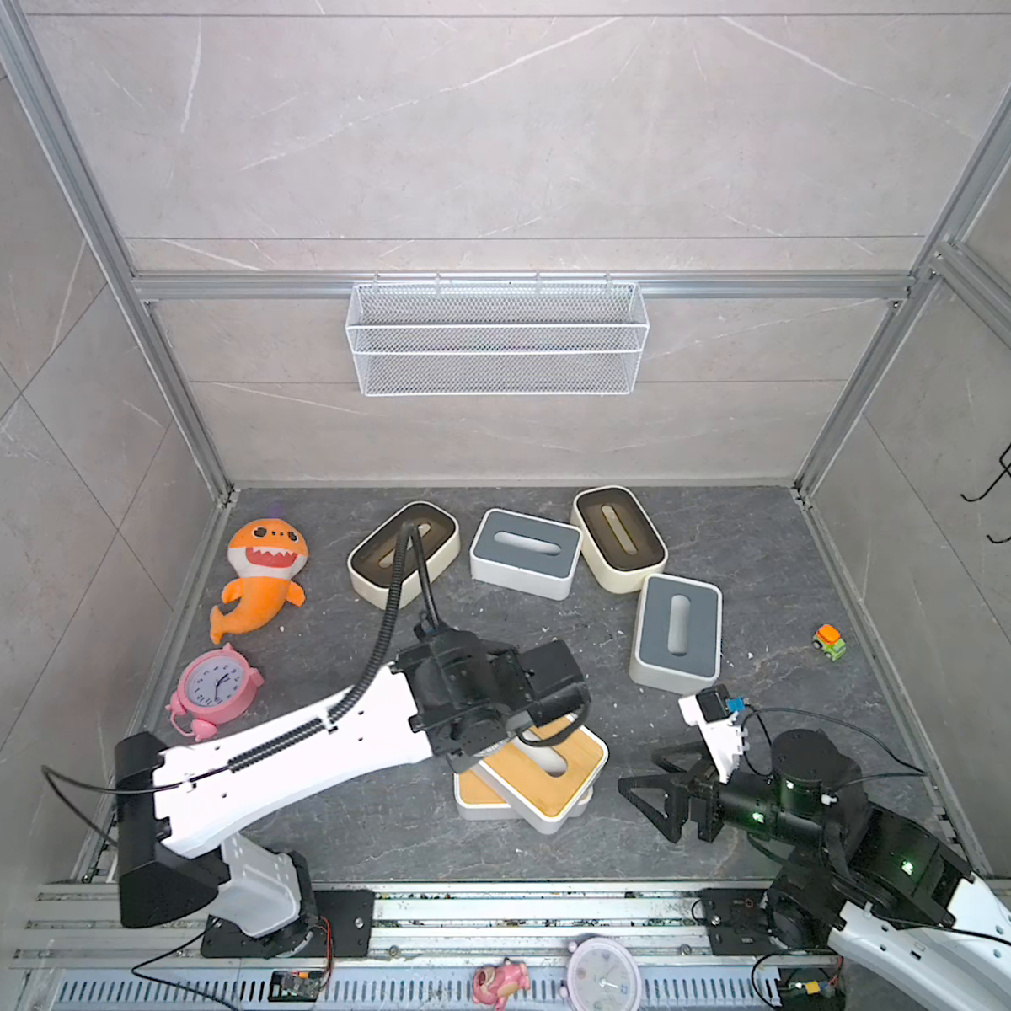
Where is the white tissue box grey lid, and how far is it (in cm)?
(526, 553), 105.6 cm
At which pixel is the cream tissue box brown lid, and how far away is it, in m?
(623, 547), 1.056 m
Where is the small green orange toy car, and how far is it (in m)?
(830, 639), 0.981 m
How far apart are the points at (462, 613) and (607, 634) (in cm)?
24.6
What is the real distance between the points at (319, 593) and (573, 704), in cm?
66.5
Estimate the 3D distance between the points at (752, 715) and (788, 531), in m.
0.63
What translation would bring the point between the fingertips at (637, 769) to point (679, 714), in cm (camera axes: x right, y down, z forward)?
3.3, -7.9, -5.1
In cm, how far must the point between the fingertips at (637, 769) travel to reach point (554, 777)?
10.5
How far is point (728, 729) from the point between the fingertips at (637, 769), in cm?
12.4
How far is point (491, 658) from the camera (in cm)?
51.3
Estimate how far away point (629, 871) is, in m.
0.79
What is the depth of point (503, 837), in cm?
81.6
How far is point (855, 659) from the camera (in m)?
0.99
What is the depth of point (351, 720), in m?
0.43
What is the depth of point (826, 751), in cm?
55.5
